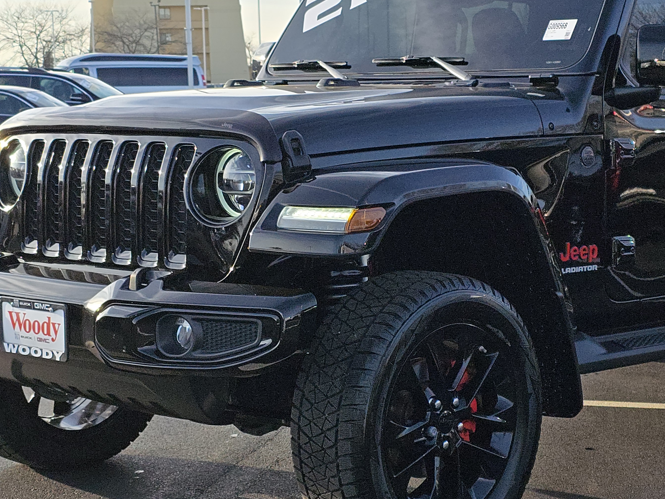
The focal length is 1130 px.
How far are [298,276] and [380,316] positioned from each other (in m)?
0.29

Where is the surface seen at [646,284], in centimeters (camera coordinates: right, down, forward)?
(119, 13, 426)

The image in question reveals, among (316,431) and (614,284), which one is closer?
(316,431)

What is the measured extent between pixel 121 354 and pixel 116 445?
1.45m

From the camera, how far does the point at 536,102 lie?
3.95 meters

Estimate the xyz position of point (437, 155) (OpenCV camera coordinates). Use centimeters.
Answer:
(33, -30, 361)

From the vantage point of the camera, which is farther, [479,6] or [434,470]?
[479,6]

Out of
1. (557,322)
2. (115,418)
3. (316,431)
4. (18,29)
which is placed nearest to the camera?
(316,431)

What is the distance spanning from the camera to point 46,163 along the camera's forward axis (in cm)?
371

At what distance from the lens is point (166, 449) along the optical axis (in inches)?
187

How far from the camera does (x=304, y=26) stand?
201 inches

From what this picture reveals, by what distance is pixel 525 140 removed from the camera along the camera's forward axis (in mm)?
3851

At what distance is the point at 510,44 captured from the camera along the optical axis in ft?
14.2

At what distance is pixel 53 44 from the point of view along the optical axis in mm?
76628

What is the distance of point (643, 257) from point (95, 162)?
2.05 m

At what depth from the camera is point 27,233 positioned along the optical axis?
3773 millimetres

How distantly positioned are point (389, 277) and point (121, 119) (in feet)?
3.23

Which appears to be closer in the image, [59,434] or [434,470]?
[434,470]

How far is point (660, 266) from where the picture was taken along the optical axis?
4287 millimetres

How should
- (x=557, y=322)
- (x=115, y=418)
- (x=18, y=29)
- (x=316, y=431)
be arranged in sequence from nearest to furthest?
1. (x=316, y=431)
2. (x=557, y=322)
3. (x=115, y=418)
4. (x=18, y=29)

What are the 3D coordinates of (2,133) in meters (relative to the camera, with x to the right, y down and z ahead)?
(-1.12, -0.40, 3.88)

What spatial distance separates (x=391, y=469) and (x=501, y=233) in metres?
0.87

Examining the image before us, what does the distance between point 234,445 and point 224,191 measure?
1772mm
